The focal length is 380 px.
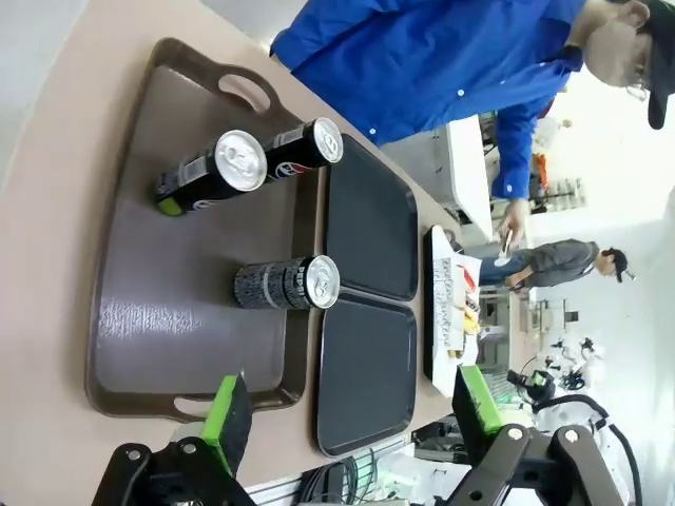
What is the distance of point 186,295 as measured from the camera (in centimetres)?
36.9

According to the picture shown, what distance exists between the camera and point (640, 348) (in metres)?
2.528

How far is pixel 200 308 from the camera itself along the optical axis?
38.2 centimetres

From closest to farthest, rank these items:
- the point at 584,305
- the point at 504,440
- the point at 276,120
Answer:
the point at 504,440
the point at 276,120
the point at 584,305

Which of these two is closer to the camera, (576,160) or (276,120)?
(276,120)

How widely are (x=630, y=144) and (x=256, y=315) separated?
372.4cm

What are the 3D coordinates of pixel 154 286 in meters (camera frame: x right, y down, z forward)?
(-0.177, 0.027, 0.340)

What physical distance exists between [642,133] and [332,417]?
12.327 ft

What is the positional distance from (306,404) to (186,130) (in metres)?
0.383

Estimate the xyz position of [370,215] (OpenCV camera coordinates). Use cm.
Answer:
(6.1, -7.9, 69.8)

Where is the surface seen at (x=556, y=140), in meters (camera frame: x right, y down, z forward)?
(2.144, -1.155, 3.202)

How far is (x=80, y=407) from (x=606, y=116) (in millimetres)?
4113

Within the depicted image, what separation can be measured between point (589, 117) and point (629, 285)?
1.647 meters

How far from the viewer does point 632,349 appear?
2.579 meters

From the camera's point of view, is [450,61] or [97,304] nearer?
[97,304]

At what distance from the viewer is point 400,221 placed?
2.610ft

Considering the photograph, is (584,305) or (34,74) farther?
(584,305)

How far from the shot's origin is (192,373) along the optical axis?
363 millimetres

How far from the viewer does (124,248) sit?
317 millimetres

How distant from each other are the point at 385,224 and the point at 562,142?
336.2cm

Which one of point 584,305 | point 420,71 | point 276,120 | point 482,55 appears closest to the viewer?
point 276,120

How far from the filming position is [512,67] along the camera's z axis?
1.918ft

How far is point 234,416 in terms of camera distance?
116 mm
